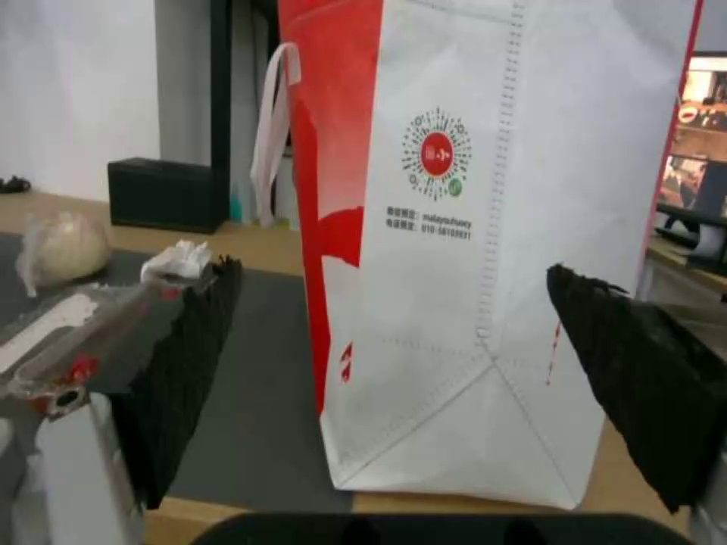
From the lens, the point at x=248, y=388 is about 396mm away.
From the lens, the point at x=163, y=269 is about 560mm away.
From the lens, the point at x=59, y=218 is about 520mm away.
From the lens, the point at x=673, y=425 is about 80mm away.
From the lens, the point at x=480, y=319 is about 262mm away.
From the lens, the point at x=525, y=85 is about 235mm away.
The estimated distance from the point at x=525, y=85 to the point at x=82, y=232 is 576mm.
